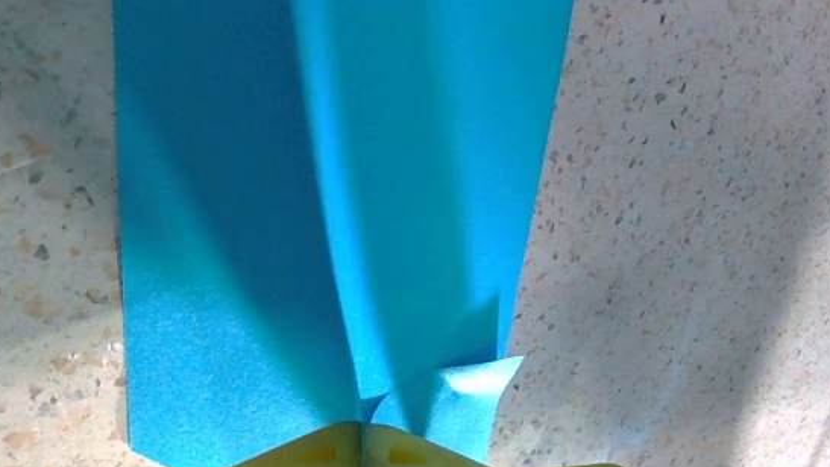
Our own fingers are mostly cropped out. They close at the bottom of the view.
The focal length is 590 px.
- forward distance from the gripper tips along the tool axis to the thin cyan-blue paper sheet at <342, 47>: 4cm
